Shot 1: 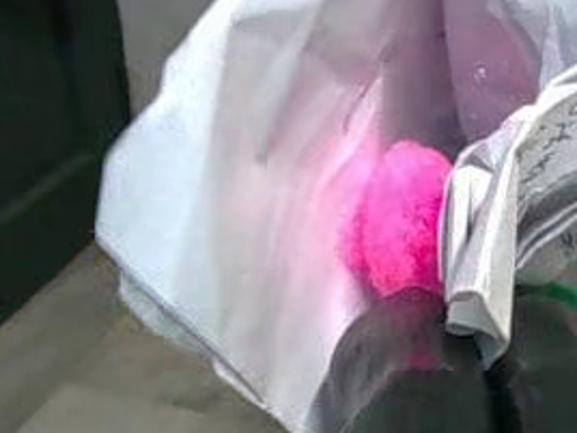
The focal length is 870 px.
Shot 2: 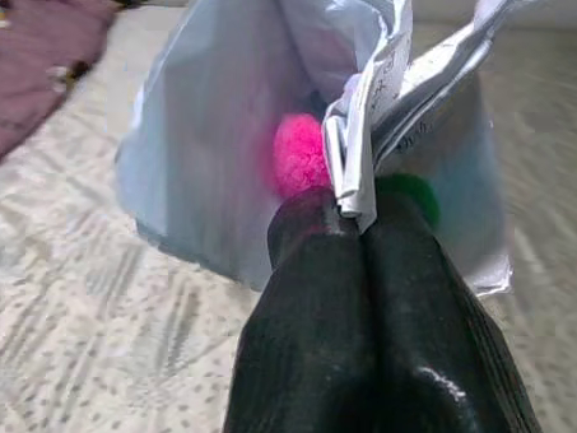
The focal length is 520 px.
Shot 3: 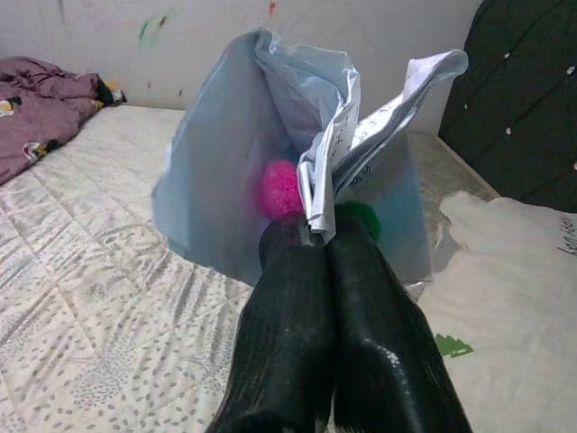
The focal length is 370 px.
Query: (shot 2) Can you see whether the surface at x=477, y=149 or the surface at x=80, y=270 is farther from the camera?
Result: Between the surface at x=477, y=149 and the surface at x=80, y=270, the more distant from the lens is the surface at x=80, y=270.
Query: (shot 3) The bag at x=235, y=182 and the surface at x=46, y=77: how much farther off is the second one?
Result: The depth gap between the bag at x=235, y=182 and the farther surface at x=46, y=77 is 118.0 cm.
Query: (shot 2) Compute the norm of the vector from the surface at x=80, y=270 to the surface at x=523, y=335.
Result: A string stretched from the surface at x=80, y=270 to the surface at x=523, y=335 would measure 47.6 cm.
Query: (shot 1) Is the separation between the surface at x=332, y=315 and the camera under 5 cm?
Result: no
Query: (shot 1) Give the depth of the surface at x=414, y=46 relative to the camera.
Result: The camera is separated from the surface at x=414, y=46 by 13.1 cm.
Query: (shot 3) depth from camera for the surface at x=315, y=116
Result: The distance from the camera to the surface at x=315, y=116 is 11.7 cm.
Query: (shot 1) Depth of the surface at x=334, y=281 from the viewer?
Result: The surface at x=334, y=281 lies at roughly 11.3 cm from the camera.
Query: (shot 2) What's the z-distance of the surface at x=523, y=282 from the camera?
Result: The distance from the camera to the surface at x=523, y=282 is 58.7 cm.
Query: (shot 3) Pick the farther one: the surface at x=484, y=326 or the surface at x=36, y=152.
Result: Depth comparison of the surface at x=484, y=326 and the surface at x=36, y=152: the farther is the surface at x=36, y=152.
